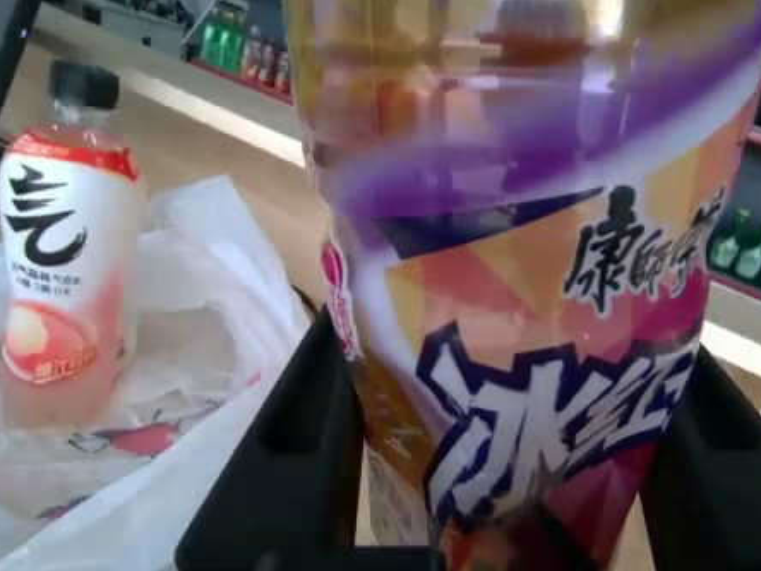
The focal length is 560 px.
With the bag at pixel (43, 504) as the fixed target, is the bottle moved down or up in the image? Return JSON. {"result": "down"}
For the bottle to end up horizontally centred in the image, which way sideways does it need to move? Return JSON. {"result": "right"}
